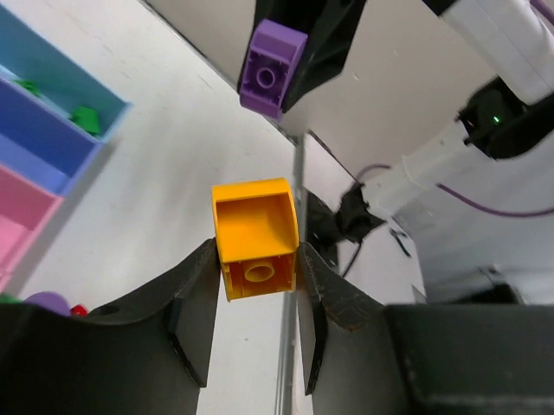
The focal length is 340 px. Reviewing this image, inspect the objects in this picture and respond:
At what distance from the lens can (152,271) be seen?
40.2 cm

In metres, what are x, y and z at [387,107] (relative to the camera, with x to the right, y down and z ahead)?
(0.281, -0.248, 0.813)

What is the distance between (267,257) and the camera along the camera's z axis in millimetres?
144

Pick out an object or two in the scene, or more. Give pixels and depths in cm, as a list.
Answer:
- yellow plastic brick (254, 235): 13.7 cm

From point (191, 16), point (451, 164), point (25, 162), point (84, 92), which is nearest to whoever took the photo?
point (25, 162)

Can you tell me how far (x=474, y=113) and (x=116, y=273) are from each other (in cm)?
50.0

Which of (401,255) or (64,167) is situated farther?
(401,255)

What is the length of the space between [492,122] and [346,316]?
47.1cm

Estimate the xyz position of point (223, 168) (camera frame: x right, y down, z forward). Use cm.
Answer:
(-7.9, -7.3, 57.9)

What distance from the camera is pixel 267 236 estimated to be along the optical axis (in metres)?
0.137

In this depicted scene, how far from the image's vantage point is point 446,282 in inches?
100.95

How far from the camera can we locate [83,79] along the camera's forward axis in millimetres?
365

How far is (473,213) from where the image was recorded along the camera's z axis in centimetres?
115.0

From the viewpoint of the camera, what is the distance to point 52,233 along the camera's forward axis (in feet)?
1.105

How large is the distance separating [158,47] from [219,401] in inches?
21.87

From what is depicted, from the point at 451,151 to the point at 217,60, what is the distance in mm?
538

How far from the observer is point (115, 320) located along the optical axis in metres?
0.063

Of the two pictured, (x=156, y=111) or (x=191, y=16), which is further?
(x=191, y=16)
